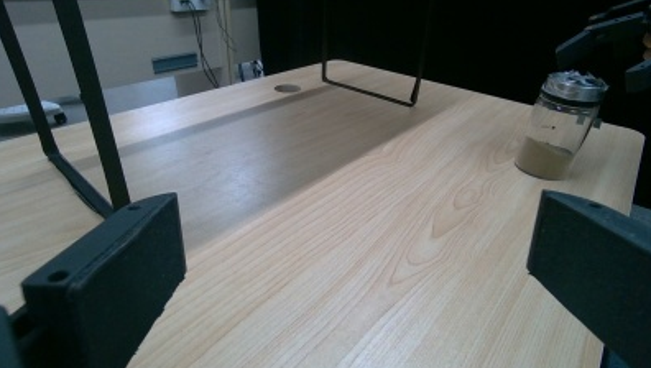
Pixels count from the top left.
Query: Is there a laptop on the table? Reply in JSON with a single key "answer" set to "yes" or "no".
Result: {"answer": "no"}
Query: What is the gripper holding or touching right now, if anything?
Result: Nothing, it's empty
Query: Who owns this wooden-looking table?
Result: Can't tell from the photo
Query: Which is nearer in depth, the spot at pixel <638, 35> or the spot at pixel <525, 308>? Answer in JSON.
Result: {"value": "spot at pixel <525, 308>"}
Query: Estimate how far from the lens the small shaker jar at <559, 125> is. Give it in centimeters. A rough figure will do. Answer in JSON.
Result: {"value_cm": 37}
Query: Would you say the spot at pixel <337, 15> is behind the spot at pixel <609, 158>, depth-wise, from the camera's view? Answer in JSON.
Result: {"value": true}
